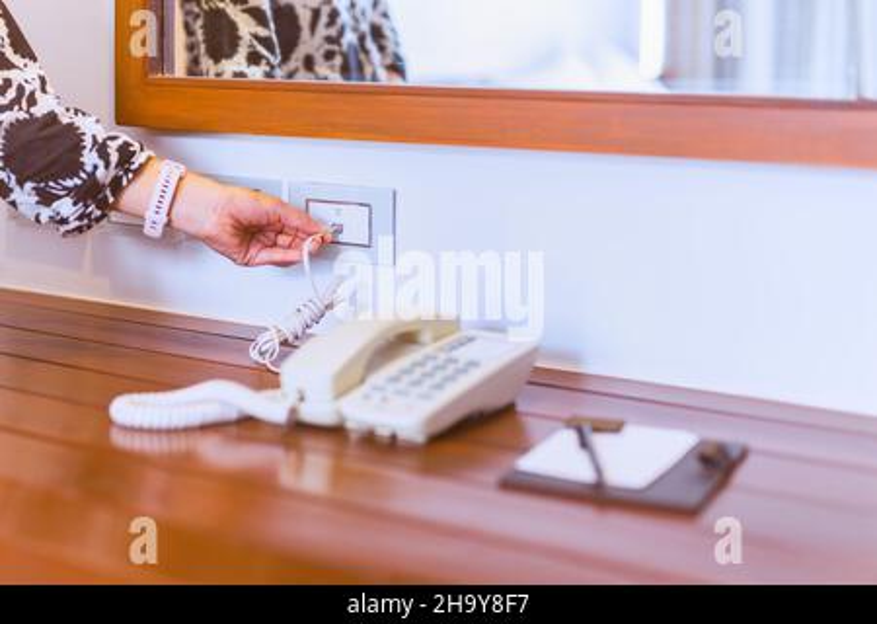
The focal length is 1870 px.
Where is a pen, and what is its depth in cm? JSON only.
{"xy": [591, 451], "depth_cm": 131.7}
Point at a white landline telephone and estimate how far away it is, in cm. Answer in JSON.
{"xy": [361, 383], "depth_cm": 141.9}
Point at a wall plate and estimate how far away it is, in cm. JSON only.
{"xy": [357, 211], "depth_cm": 169.0}
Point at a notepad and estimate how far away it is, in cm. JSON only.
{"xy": [614, 457], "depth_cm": 132.4}
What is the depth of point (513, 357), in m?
1.452
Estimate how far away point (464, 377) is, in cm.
141.0
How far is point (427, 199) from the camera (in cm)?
165.3
